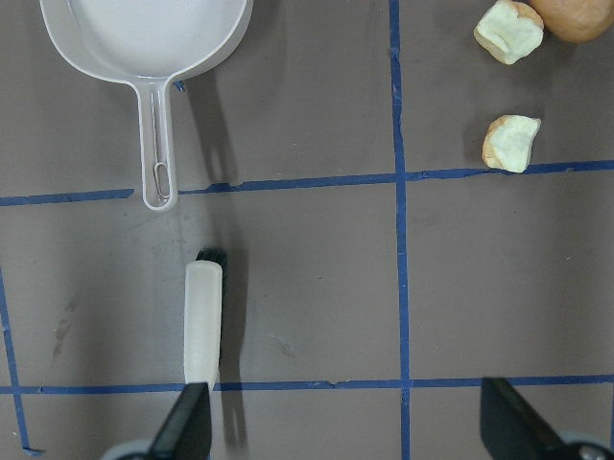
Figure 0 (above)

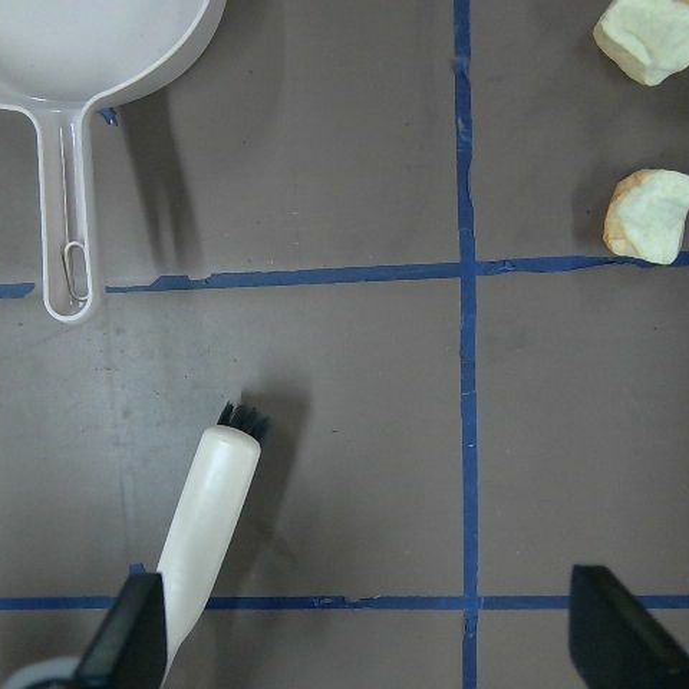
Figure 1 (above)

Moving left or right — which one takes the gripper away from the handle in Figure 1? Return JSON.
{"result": "right"}

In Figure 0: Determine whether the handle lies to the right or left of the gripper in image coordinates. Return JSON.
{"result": "left"}

